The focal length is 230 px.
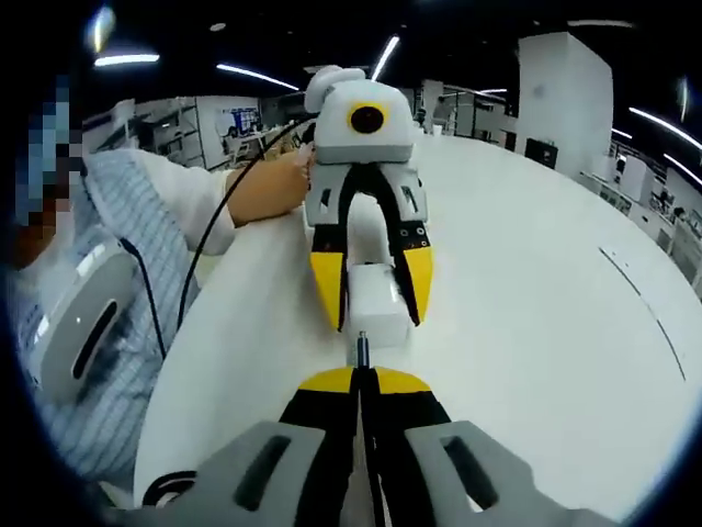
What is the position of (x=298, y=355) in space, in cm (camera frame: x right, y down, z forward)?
(-4.5, 6.1, 15.0)

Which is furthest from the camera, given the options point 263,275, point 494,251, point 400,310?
point 494,251

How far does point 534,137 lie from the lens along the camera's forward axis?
2.077 m

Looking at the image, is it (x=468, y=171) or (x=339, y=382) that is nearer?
(x=339, y=382)

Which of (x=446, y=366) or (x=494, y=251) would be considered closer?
(x=446, y=366)

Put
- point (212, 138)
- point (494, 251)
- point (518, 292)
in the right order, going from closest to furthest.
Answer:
point (518, 292) < point (494, 251) < point (212, 138)

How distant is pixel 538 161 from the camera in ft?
6.376

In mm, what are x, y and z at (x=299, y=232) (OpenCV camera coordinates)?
(-82, -47, 290)

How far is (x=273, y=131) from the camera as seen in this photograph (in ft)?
14.318

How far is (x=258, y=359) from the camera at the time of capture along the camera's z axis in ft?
0.476

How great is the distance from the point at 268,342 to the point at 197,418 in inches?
3.30

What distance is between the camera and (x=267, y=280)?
215 mm

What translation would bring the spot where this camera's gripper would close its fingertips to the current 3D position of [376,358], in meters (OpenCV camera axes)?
(-0.002, 0.005, 0.020)

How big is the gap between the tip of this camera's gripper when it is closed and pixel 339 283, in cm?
5.4

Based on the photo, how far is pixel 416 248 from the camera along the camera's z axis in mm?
150

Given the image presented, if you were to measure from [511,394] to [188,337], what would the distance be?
0.844 ft

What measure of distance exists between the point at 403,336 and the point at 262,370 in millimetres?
99

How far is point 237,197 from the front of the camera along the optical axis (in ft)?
0.955

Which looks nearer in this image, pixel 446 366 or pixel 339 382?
pixel 339 382

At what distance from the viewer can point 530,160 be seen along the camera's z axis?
98.3cm

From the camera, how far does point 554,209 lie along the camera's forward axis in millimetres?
376

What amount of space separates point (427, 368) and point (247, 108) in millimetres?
6997

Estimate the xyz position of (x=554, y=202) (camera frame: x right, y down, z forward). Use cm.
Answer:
(47.6, -16.4, 41.3)

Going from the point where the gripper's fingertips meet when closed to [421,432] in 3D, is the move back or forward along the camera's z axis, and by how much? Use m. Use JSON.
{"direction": "back", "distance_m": 0.071}

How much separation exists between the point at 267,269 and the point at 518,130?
3781 millimetres

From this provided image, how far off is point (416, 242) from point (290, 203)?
228mm

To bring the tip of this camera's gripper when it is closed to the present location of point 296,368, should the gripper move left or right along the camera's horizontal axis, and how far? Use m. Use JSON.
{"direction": "left", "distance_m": 0.056}
